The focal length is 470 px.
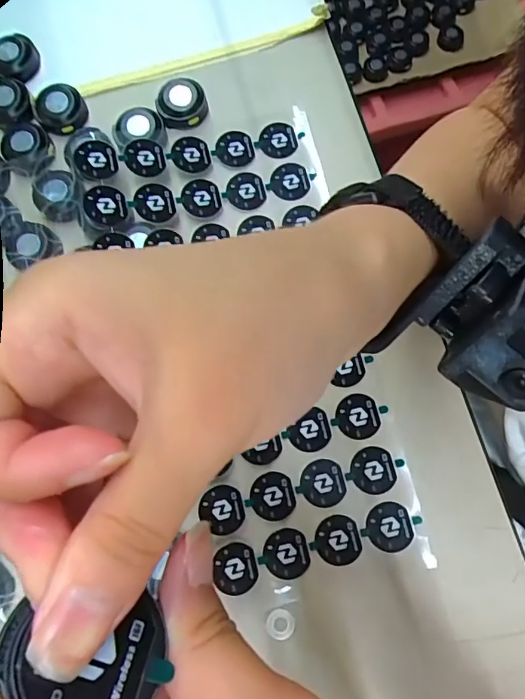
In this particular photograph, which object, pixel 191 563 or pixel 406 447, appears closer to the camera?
pixel 191 563

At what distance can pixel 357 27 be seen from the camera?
0.58 meters

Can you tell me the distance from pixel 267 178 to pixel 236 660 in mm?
252

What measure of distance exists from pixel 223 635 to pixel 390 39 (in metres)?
0.67

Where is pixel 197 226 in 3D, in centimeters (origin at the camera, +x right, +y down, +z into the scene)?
(-3.8, -7.2, 27.5)

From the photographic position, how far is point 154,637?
0.10 m

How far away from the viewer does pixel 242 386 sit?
0.302 feet

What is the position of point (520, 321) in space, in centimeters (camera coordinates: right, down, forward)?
(6.9, -0.8, 12.6)

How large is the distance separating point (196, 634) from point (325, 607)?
16.5 cm

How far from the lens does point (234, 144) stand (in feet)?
0.95

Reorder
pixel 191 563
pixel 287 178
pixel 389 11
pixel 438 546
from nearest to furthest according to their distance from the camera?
pixel 191 563, pixel 438 546, pixel 287 178, pixel 389 11

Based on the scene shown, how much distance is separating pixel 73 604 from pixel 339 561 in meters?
0.18

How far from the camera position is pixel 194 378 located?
8.9cm

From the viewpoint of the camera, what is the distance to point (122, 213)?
0.27 metres

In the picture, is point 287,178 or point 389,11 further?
point 389,11

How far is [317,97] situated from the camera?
29.6cm

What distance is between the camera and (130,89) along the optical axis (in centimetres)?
30.2

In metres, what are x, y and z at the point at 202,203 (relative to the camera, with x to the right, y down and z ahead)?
(-0.035, -0.086, 0.279)

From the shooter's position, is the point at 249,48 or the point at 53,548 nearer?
the point at 53,548

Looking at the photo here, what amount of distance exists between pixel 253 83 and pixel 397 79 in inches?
14.02

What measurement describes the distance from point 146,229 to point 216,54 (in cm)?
12.9

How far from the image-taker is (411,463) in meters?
0.25

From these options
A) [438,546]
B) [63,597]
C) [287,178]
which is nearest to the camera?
[63,597]
